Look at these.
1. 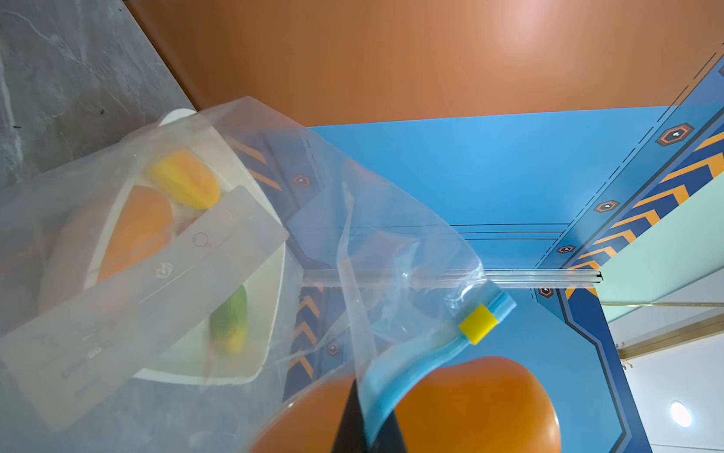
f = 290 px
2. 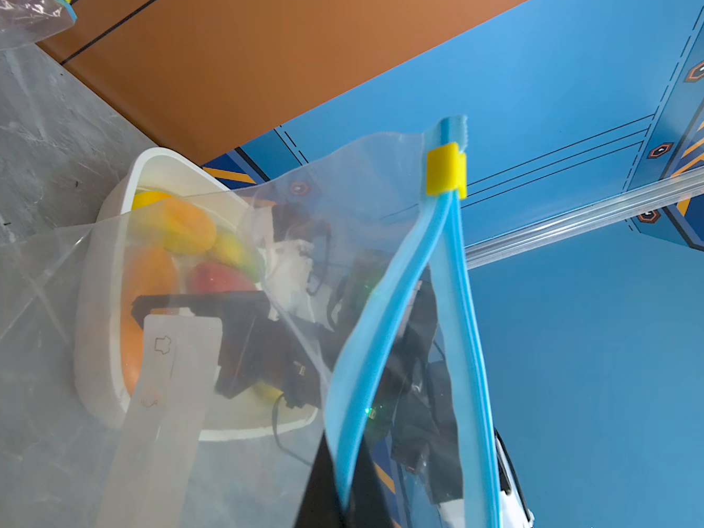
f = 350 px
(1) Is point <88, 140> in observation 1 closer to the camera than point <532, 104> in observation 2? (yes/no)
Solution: yes
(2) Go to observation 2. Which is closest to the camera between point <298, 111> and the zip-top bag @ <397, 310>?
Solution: the zip-top bag @ <397, 310>
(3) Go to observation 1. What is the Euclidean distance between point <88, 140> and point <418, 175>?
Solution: 0.499 metres
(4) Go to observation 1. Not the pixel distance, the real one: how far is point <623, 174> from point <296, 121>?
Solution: 0.629 metres
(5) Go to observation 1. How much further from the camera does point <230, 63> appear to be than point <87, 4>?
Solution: 0.122 metres
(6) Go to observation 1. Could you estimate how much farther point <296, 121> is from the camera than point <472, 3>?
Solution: 0.164 metres
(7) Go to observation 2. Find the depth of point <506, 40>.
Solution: 0.462 metres
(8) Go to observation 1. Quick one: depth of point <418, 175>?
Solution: 0.605 metres
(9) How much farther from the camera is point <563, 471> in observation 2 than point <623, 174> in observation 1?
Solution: 0.190 metres
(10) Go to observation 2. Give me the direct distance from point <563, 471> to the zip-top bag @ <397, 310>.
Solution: 0.878 metres
